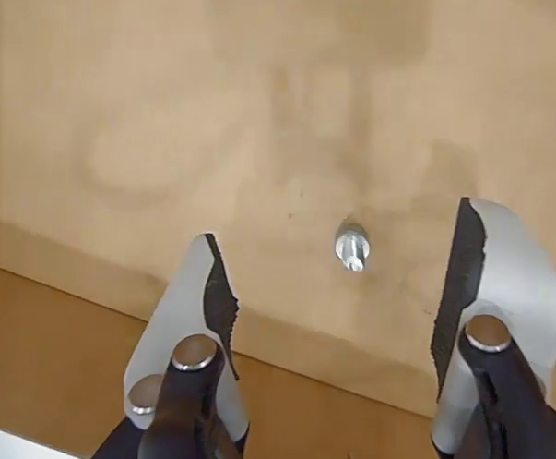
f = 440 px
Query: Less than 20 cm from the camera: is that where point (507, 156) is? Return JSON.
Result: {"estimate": true}
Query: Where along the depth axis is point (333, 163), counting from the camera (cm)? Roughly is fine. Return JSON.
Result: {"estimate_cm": 15}
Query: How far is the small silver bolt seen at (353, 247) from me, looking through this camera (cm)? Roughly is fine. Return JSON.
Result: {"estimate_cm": 15}
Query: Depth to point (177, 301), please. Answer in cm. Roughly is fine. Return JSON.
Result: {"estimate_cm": 11}
